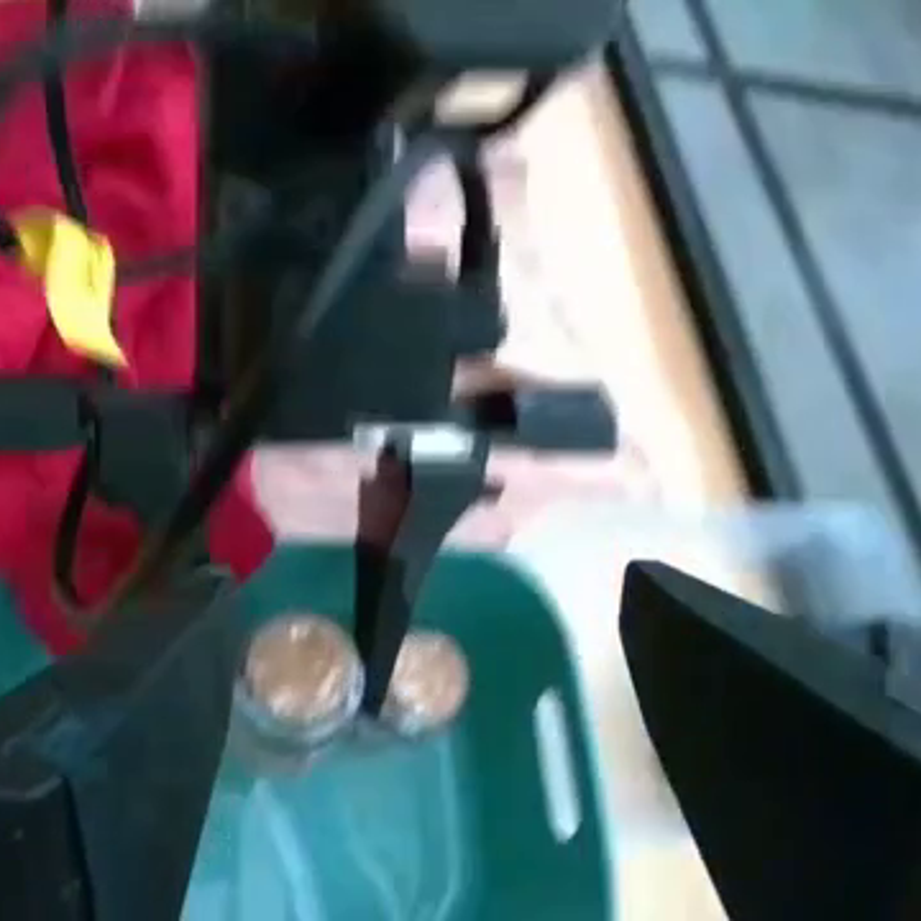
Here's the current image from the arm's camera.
Give me the in-plane correction for aiming the gripper at the teal tray at (520, 766). Tell me briefly.

The offset is 2.1 inches right and 6.2 inches down.

So how far away from us is the teal tray at (520, 766) in this picture? Tell me briefly.

It's roughly 12.1 inches from the lens.

